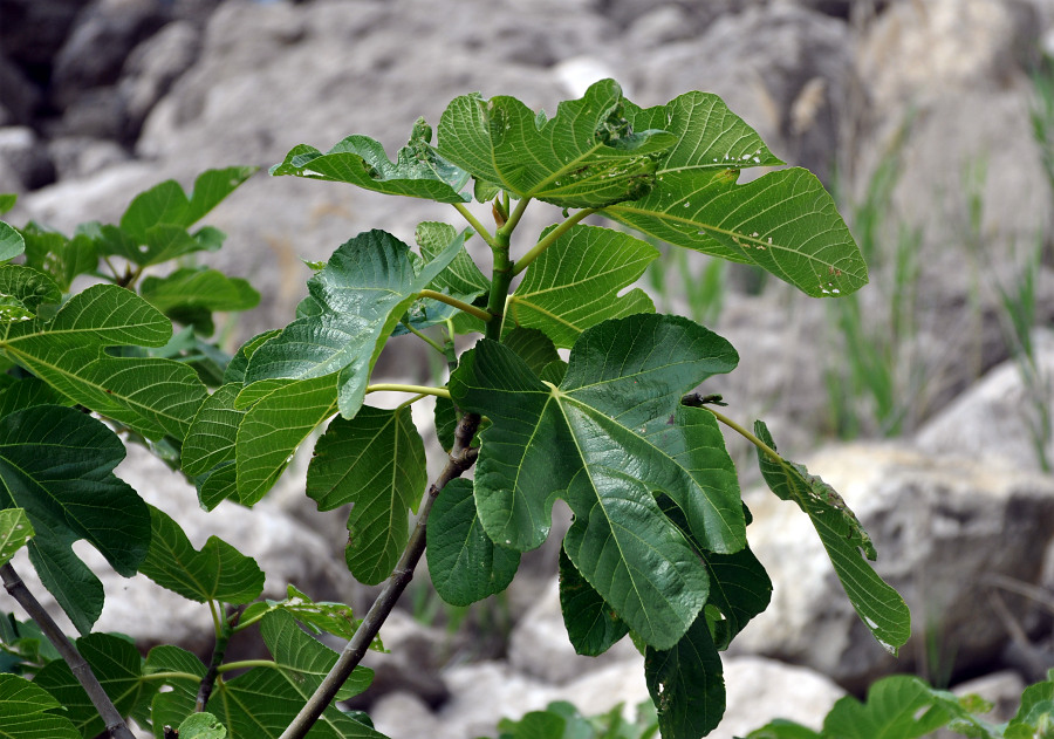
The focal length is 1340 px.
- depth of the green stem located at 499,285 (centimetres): 81.0
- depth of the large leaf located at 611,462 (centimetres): 77.7
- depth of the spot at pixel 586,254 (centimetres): 87.5
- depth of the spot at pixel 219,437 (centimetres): 81.2
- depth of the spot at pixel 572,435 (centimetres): 78.7
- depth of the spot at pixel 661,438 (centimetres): 77.6
